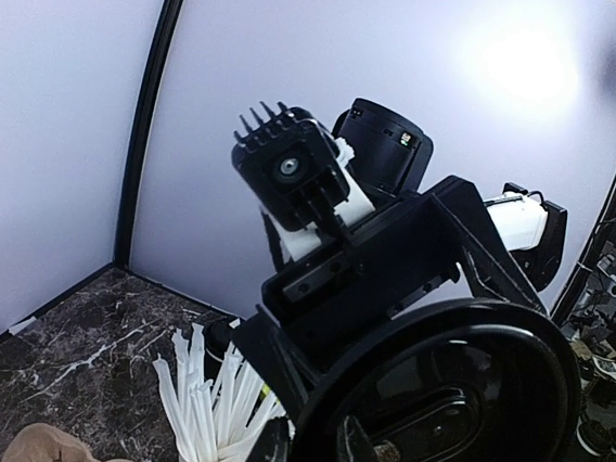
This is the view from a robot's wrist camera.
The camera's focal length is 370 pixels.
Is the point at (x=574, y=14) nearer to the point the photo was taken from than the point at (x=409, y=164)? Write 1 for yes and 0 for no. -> 0
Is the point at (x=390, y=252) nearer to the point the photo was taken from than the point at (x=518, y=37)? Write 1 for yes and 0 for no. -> 1
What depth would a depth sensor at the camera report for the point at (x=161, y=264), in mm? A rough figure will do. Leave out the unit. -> 852
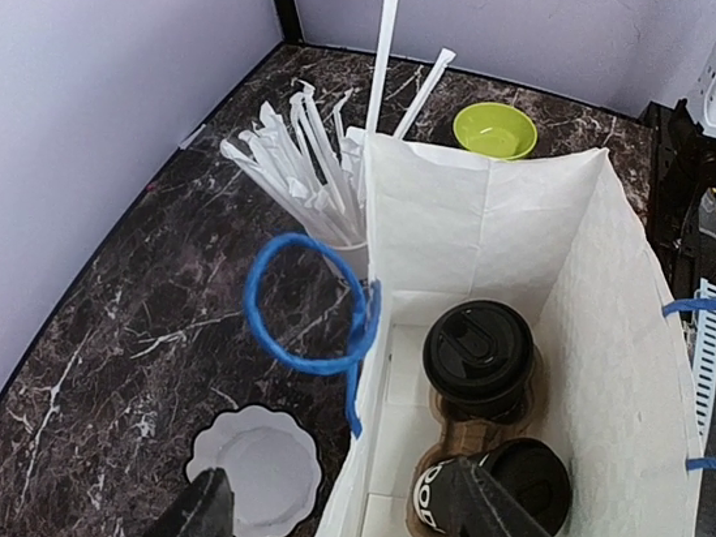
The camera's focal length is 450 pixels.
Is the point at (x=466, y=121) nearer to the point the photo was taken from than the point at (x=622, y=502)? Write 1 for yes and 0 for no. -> 0
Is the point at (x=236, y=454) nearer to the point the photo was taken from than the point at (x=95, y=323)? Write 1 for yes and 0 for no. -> 1
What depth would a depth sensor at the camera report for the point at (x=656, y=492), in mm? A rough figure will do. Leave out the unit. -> 162
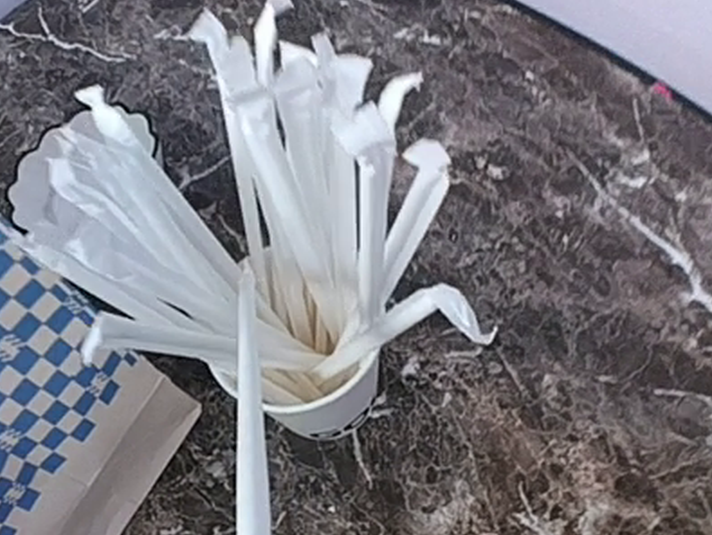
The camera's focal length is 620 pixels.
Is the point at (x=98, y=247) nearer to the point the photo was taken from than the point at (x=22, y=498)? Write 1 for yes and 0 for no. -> 1
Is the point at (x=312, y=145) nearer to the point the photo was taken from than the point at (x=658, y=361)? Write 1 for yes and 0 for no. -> 1
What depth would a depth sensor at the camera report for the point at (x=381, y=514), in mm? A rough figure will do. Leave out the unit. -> 341
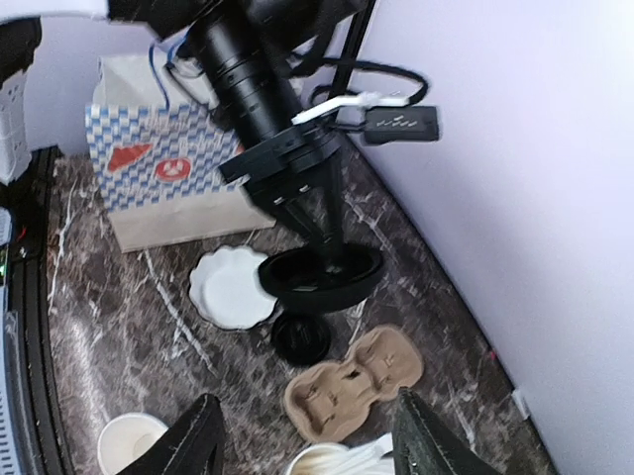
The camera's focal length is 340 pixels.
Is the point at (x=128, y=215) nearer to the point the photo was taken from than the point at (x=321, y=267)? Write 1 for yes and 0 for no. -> 0
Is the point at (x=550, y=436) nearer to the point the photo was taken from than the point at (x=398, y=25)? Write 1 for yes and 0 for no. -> 1
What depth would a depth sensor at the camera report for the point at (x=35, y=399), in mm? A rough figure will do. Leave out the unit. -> 336
